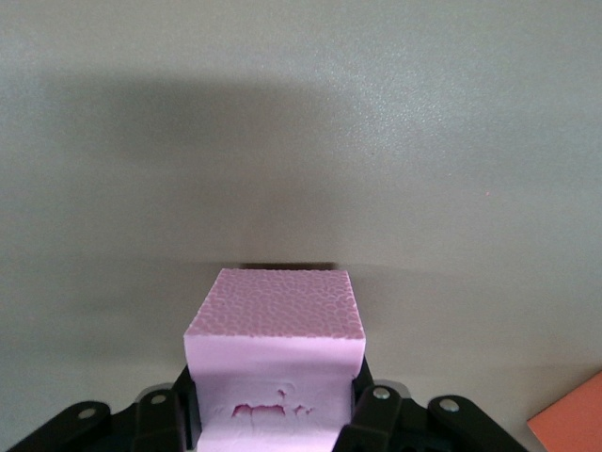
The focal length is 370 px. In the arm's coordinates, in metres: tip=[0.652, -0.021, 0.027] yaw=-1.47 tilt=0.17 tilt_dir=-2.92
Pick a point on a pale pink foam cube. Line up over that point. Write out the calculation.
Pale pink foam cube: at (275, 339)
Going straight down, the gripper lands at: (279, 360)
Error right in the picture ≈ 0.001 m
Error up in the picture ≈ 0.036 m
Picture right, in the arm's axes = (cos(yaw), sin(yaw)) = (cos(-1.47), sin(-1.47)) = (0.101, -0.995)
Picture up, in the arm's axes = (-sin(yaw), cos(yaw)) = (0.995, 0.101)
Move = error right × picture right + error up × picture up = 0.001 × (0.101, -0.995) + 0.036 × (0.995, 0.101) = (0.036, 0.003) m
New position = tip + move = (0.652, -0.021) + (0.036, 0.003) = (0.688, -0.018) m
Length of the move = √(0.036² + 0.003²) = 0.036 m
Lined up before the move (within 0.02 m)? 0.036 ≥ 0.02, so no
